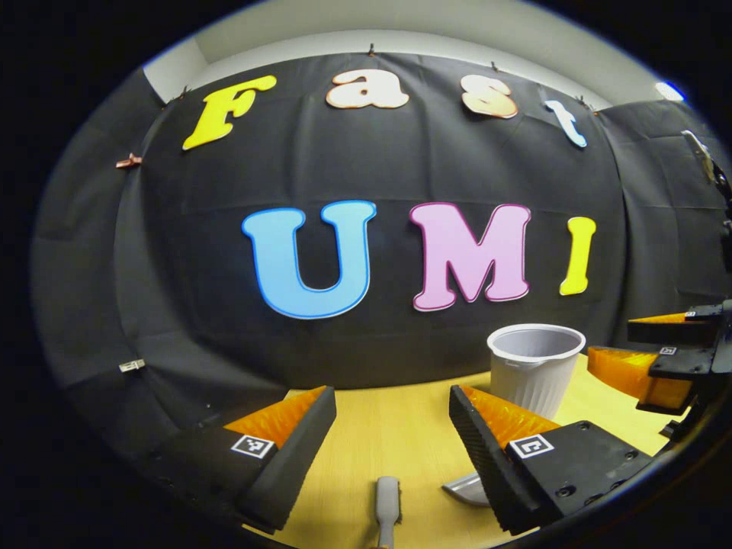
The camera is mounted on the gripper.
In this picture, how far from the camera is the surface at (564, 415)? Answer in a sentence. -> The depth of the surface at (564, 415) is 34.9 centimeters.
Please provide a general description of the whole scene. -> A wide-angle camera looks over a work surface towards a dark fabric backdrop decorated with large, colourful letters. Gripper fingers extend into the foreground, and a few household items rest on the surface ahead. Part of another similar gripper is visible at the right edge.
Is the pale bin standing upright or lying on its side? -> The bin is standing upright.
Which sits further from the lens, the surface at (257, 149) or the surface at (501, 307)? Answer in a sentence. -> Depth comparison of the surface at (501, 307) and the surface at (257, 149): the farther is the surface at (501, 307).
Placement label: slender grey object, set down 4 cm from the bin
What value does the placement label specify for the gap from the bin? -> 4 cm
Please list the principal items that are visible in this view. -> The view shows a pale bin, a slender grey object, a partly hidden grey object, a table, large coloured letters on a dark cloth, and black-and-orange gripper fingers.
